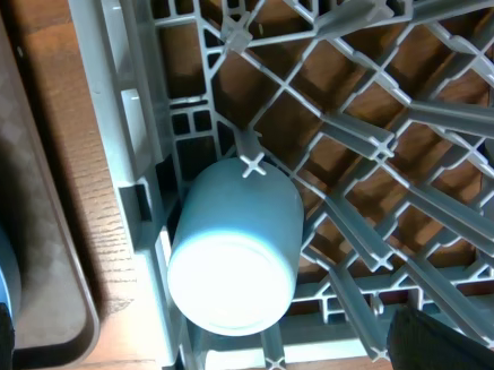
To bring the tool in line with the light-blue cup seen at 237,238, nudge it right.
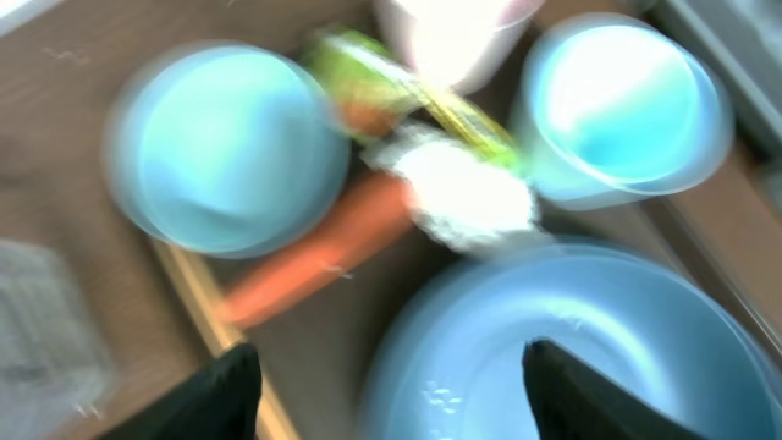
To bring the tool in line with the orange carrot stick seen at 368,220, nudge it left.
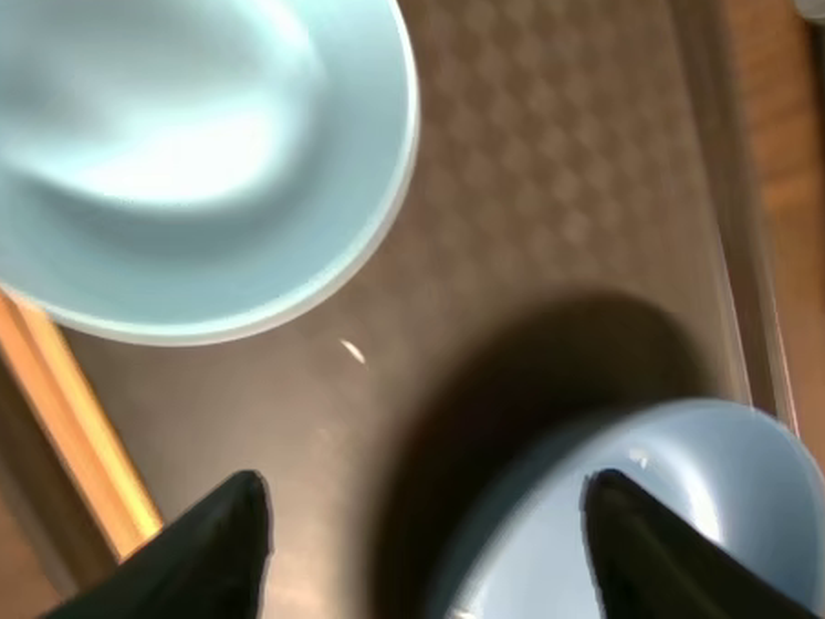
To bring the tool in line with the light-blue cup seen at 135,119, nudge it left.
